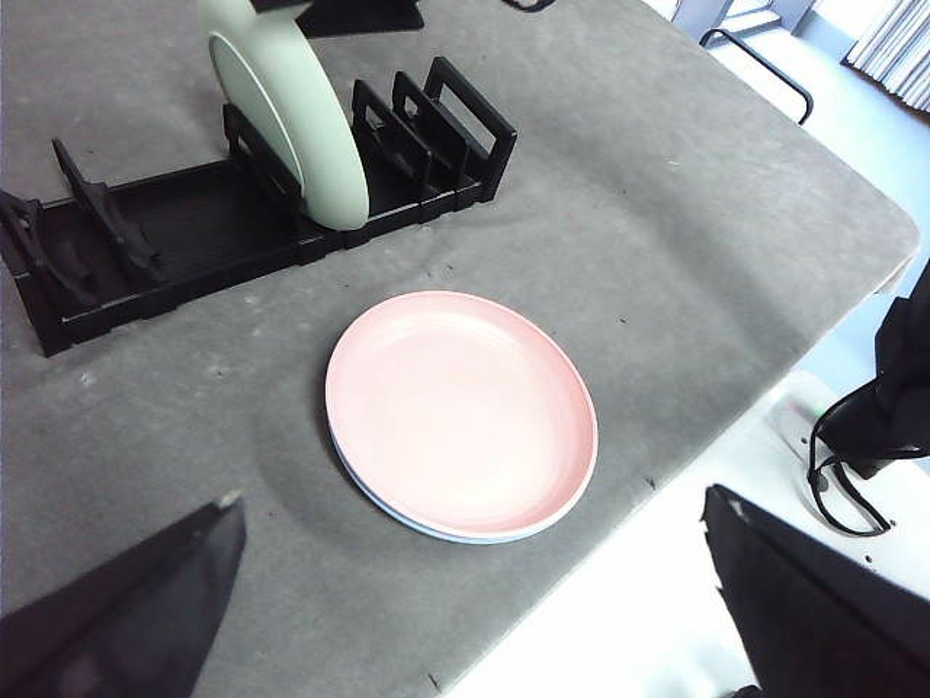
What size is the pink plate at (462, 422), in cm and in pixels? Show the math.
Physical size ≈ 19.9 cm
Edges: (343, 336), (578, 498)
Apparent size = √((578 − 343)² + (498 − 336)²) = 285 px
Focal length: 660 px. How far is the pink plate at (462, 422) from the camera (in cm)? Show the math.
Depth = focal length × physical size / apparent size = 660 × 19.9 / 285 = 46.1 cm
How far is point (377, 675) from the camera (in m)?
0.381
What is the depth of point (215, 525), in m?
0.110
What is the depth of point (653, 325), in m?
0.614
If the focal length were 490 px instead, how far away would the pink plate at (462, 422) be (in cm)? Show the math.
Depth = focal length × physical size / apparent size = 490 × 19.9 / 285 = 34.2 cm
